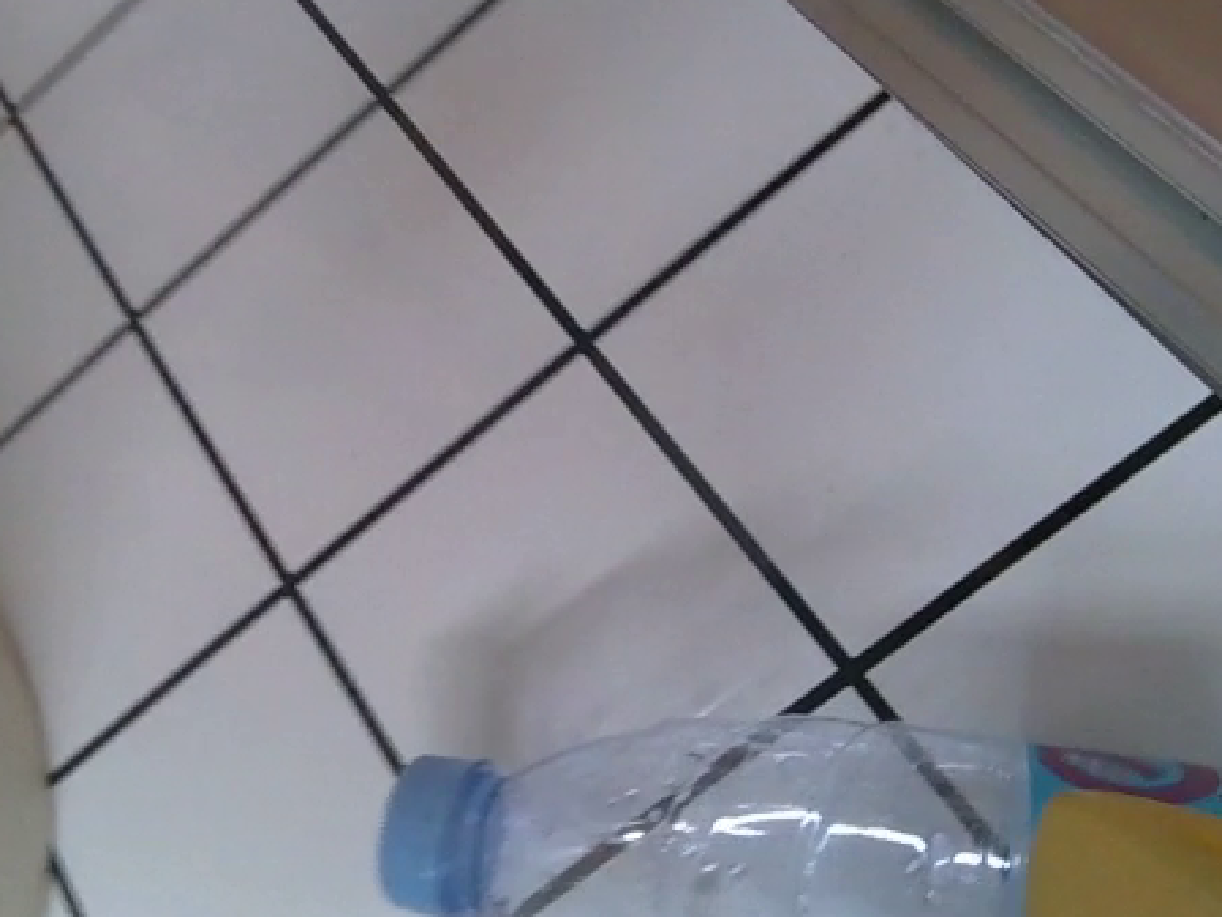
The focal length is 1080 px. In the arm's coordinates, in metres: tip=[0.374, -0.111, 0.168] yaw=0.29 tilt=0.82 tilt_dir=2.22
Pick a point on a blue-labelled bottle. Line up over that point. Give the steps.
Blue-labelled bottle: at (777, 910)
Going straight down, the gripper lands at: (718, 816)
Error right in the picture ≈ 0.009 m
Error up in the picture ≈ -0.015 m
Picture right, in the arm's axes = (cos(yaw), sin(yaw)) = (cos(0.29), sin(0.29)) = (0.958, 0.286)
Picture up, in the arm's axes = (-sin(yaw), cos(yaw)) = (-0.286, 0.958)
Move = error right × picture right + error up × picture up = 0.009 × (0.958, 0.286) + (-0.015) × (-0.286, 0.958) = (0.013, -0.012) m
Target = tip + move = (0.374, -0.111) + (0.013, -0.012) = (0.387, -0.123) m
Length of the move = √(0.013² + (-0.012)²) = 0.018 m
Already lined up (within 0.02 m)? 0.018 < 0.02, so yes
